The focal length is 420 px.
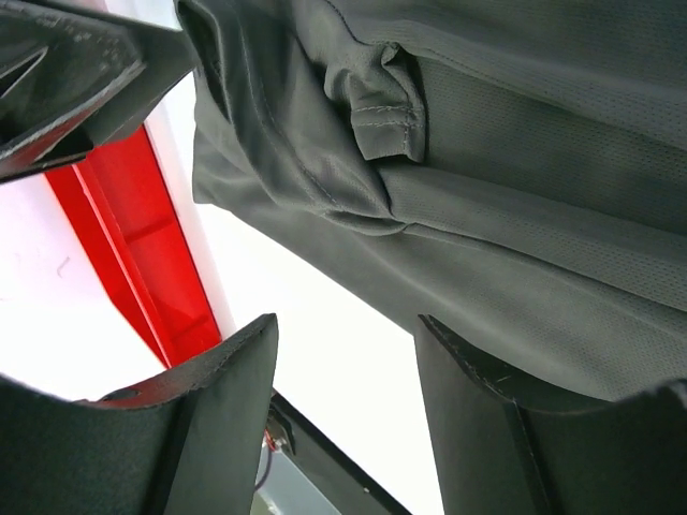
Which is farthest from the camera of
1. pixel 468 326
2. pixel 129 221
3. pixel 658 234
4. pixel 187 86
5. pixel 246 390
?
pixel 129 221

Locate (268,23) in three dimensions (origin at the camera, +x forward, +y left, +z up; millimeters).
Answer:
(200, 35, 107)

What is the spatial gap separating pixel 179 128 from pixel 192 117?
0.032 m

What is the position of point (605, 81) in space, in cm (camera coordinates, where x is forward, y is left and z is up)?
(12.0, -7.6, 4.8)

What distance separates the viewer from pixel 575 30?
122 mm

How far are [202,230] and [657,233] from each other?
40.1 cm

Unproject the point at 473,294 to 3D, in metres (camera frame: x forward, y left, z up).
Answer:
(0.197, -0.062, -0.022)

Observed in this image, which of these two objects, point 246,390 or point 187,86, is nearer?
point 246,390

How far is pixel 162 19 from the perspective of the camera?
305 mm

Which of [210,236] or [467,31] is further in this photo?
[210,236]

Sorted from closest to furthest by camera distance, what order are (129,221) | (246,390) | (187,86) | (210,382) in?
(210,382) < (246,390) < (187,86) < (129,221)

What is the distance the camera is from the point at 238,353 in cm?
10.0

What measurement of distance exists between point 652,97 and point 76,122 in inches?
7.88

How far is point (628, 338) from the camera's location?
15.2cm

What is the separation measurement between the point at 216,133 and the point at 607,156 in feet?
0.711

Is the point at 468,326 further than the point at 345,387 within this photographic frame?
No

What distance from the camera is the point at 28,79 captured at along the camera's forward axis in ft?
0.522

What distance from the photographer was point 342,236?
0.825ft

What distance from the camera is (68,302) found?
58.8 centimetres

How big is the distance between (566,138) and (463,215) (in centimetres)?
4.8

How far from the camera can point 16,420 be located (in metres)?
0.038

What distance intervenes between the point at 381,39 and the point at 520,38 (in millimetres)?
45

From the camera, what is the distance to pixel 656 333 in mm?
143
